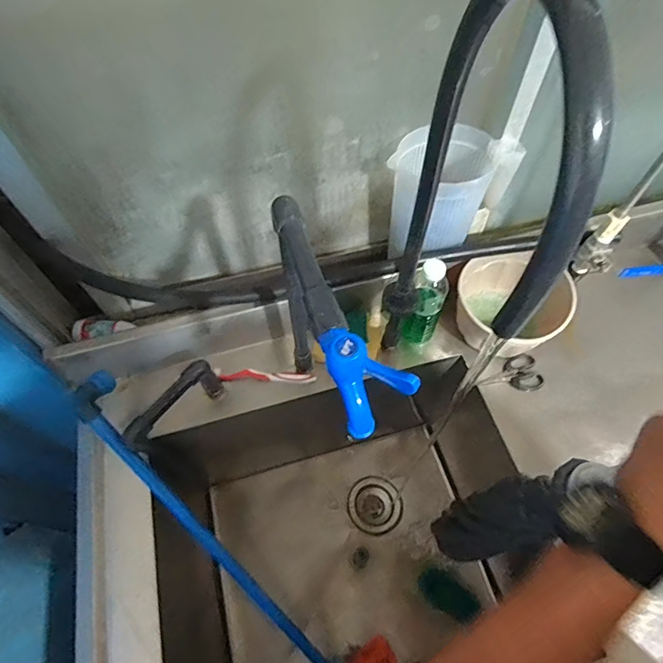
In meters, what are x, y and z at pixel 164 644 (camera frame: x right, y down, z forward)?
(-0.206, 0.388, 0.540)

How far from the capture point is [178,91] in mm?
509

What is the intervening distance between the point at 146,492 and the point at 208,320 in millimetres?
259

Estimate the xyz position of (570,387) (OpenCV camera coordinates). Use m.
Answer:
(0.378, 0.088, 0.691)

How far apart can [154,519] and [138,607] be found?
0.340ft

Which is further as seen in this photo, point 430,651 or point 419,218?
point 430,651

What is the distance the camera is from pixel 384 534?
2.937 ft

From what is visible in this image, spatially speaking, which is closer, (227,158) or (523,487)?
(523,487)

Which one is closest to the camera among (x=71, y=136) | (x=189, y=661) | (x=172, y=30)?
(x=172, y=30)

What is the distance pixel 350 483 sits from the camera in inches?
37.54

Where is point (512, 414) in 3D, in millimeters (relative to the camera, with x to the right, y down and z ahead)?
(271, 123, 650)

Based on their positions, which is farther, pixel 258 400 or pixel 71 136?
pixel 258 400

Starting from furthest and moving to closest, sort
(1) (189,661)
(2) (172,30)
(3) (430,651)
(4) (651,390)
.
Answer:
(3) (430,651) > (4) (651,390) > (1) (189,661) > (2) (172,30)

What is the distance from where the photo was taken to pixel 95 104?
0.495 m

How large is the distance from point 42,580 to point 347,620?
54.6 centimetres

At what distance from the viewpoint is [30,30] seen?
0.429 m

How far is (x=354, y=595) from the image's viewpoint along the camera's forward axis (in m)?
0.854

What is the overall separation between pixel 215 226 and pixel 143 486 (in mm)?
398

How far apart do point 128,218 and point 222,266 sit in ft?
0.575

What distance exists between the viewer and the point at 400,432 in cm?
101.4

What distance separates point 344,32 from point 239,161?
0.674 ft

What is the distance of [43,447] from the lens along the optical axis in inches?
31.31

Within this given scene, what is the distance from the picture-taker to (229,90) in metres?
0.522
